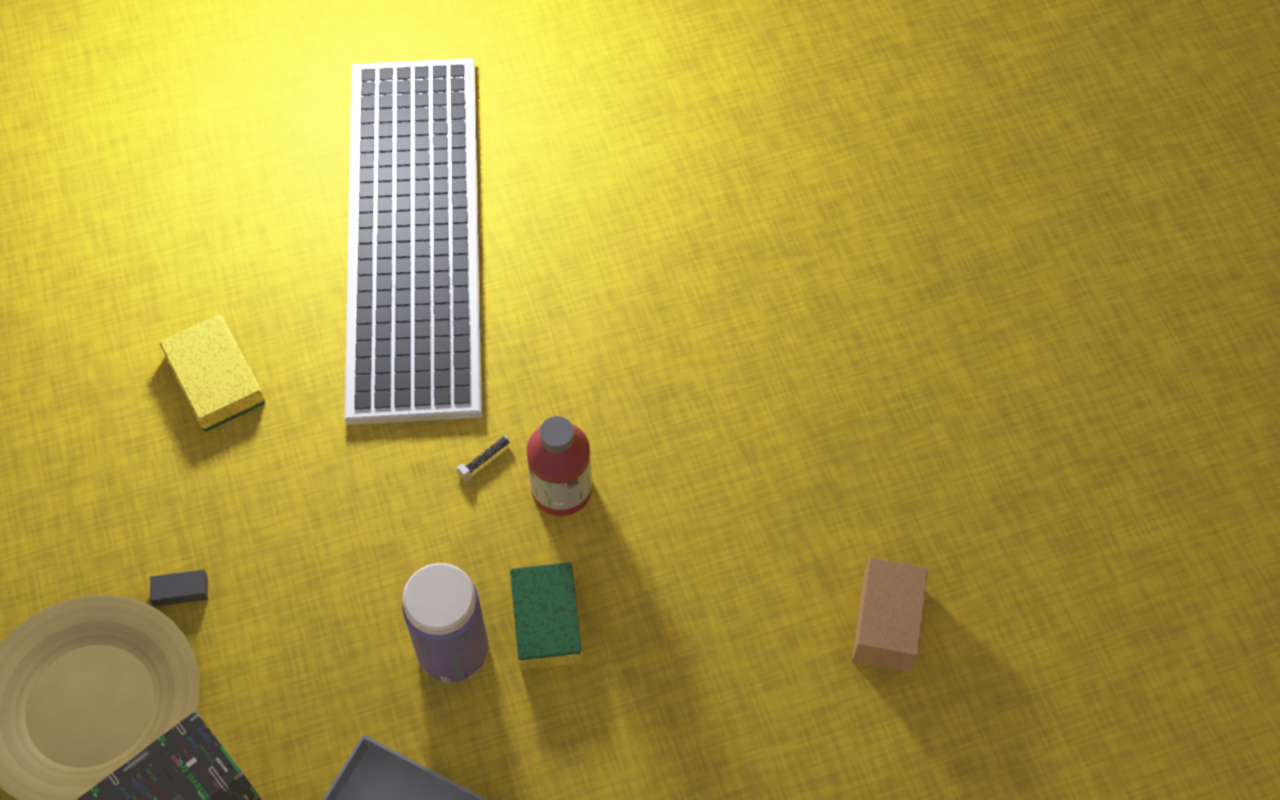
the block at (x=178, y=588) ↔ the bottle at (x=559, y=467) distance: 0.36 m.
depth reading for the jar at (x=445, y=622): 1.40 m.
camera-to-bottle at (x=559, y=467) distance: 1.52 m.
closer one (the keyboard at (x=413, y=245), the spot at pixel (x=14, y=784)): The spot at pixel (x=14, y=784).
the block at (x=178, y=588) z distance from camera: 1.54 m.
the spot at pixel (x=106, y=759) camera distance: 1.48 m.
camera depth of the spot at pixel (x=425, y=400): 1.63 m.
